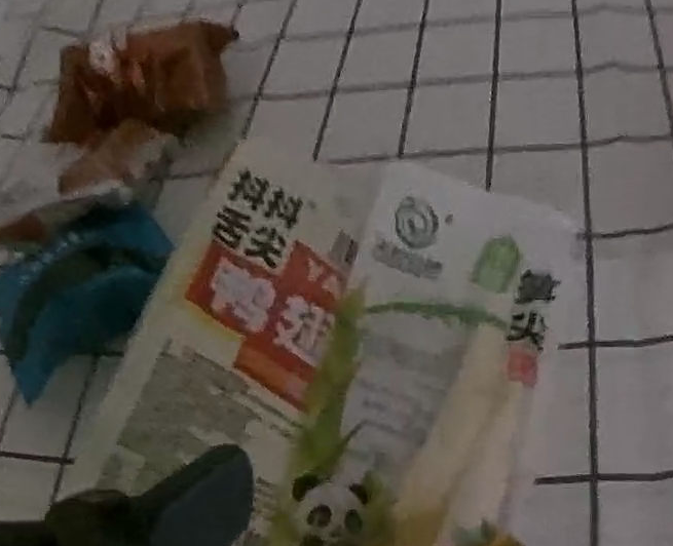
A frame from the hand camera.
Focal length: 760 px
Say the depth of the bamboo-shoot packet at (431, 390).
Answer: 23.3 cm
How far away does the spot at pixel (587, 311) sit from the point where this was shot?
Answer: 24.9 cm
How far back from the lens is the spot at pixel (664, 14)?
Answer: 33.2 cm
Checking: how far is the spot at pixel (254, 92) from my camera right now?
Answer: 37.2 cm
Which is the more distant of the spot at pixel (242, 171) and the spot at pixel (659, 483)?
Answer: the spot at pixel (242, 171)
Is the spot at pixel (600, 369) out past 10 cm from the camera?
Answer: yes
